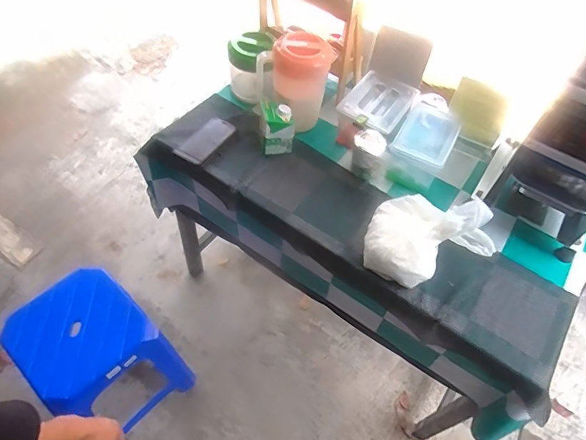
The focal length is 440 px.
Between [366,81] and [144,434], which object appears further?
[144,434]

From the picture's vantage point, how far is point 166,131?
1.071 m

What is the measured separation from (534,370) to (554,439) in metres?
0.751

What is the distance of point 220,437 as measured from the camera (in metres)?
1.303

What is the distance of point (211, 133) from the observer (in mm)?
1056

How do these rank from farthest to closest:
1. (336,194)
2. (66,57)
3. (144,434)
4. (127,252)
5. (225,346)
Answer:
(66,57) → (127,252) → (225,346) → (144,434) → (336,194)

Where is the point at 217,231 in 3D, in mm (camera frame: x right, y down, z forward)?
(-213, 33, 1235)

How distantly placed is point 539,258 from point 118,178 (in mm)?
1504

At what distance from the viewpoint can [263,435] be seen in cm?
132.7

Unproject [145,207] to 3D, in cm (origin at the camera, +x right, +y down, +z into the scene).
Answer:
(-57.1, -4.8, 169.3)

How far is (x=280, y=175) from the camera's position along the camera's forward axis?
103.4cm

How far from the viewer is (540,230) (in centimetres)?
100.3

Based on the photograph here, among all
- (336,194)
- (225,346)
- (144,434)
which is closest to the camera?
(336,194)

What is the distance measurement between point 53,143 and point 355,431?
1586mm

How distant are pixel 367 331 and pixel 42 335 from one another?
0.762 metres

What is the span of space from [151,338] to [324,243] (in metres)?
0.478

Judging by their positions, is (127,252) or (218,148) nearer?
(218,148)

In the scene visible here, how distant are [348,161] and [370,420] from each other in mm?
822

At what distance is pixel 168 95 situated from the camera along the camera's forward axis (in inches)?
79.57

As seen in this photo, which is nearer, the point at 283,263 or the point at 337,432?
the point at 283,263

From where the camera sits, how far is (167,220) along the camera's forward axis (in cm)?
167.4

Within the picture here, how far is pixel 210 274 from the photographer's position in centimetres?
159.7

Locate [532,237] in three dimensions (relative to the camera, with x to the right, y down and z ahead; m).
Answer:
(0.543, 0.040, 0.993)
